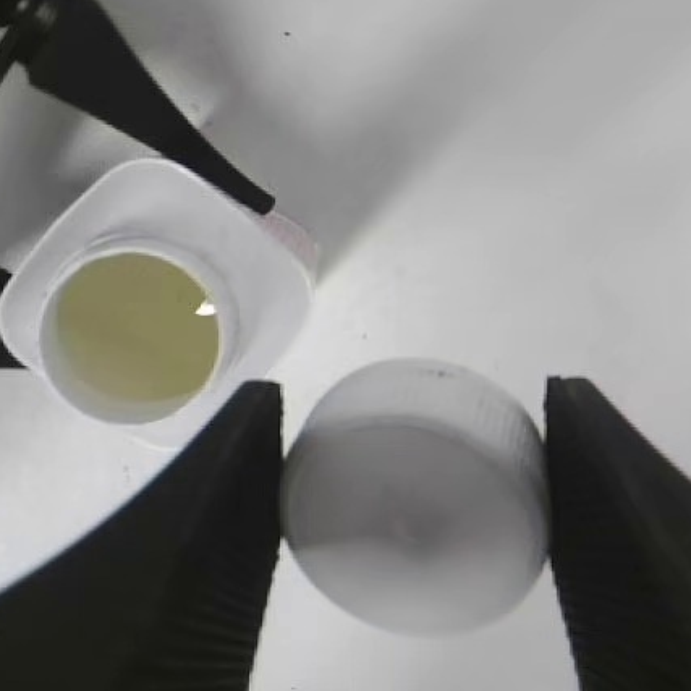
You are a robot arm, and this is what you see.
- I need the width of the round white screw cap @ (416, 494). Roughly is fine. Don't use digits.
- four centimetres
- distance from camera to the round white screw cap @ (416, 494)? Roughly is fine. Don't use digits.
- eleven centimetres
